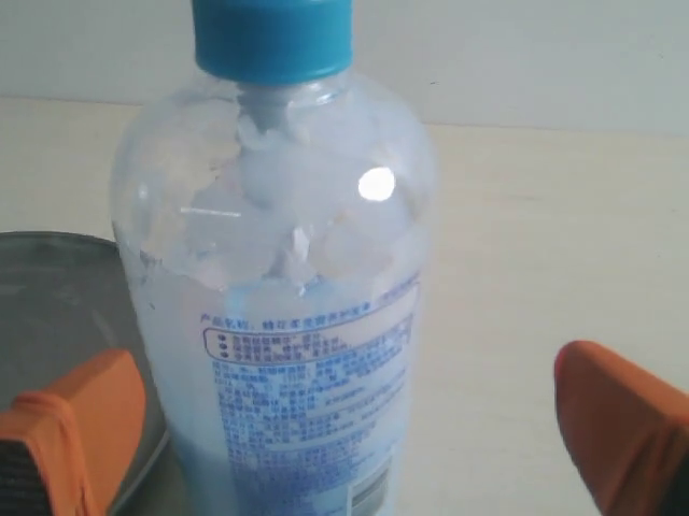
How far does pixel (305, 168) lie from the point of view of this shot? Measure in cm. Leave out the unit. 11.5
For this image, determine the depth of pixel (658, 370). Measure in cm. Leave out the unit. 29.9
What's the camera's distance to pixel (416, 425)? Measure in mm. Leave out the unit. 267
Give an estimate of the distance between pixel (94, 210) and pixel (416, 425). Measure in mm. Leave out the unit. 288
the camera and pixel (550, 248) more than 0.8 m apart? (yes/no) no
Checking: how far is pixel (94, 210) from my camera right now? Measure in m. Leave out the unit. 0.405
